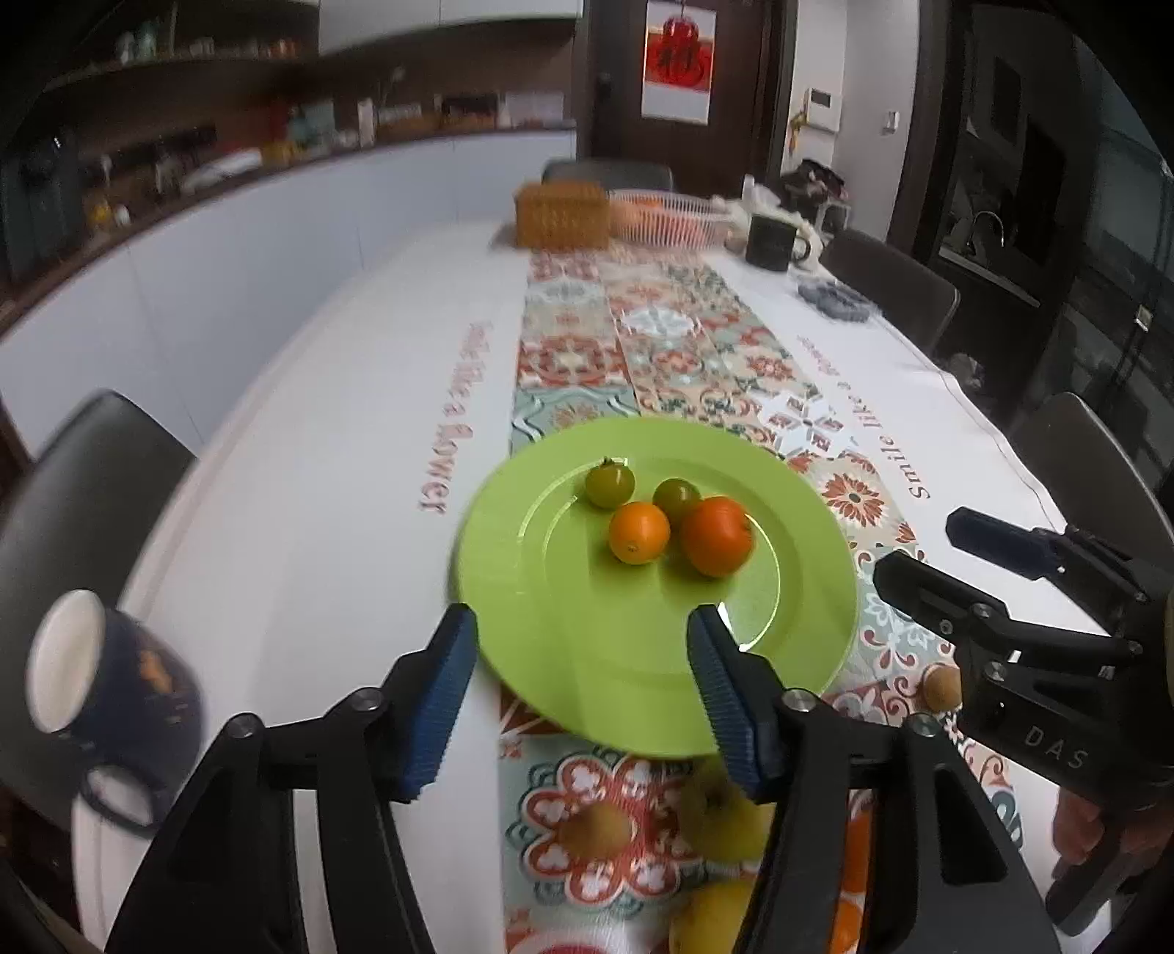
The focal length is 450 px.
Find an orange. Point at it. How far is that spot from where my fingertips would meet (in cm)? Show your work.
Where the fingertips would meet: at (581, 616), depth ≈ 13.1 cm
Orange: at (715, 531), depth ≈ 21.5 cm
Ahead = object depth - fingertip depth = 21.5 - 13.1 = 8.4 cm
Right of the fingertips ≈ 6.6 cm
Down from the fingertips ≈ -1.9 cm
Distance = √(ahead² + right² + down²) = √(8.4² + 6.6² + (-1.9)²) = 10.9 cm
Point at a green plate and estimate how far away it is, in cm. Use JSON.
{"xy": [585, 634], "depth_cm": 21.1}
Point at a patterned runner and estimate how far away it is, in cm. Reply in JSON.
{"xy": [625, 332], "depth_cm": 44.8}
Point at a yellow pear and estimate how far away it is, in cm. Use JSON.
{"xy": [727, 829], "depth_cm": 12.0}
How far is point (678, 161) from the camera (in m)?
1.703
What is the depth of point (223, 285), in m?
0.745
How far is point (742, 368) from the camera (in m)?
0.412
